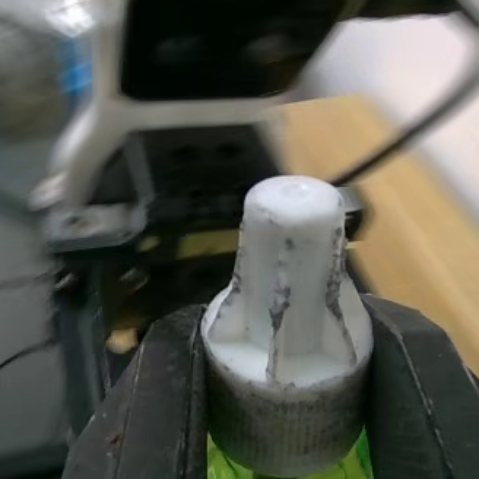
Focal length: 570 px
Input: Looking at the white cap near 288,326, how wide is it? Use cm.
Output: 2.4 centimetres
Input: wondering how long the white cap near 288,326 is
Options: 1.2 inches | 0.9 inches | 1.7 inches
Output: 1.7 inches
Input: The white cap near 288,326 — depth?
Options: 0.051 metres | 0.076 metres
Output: 0.076 metres
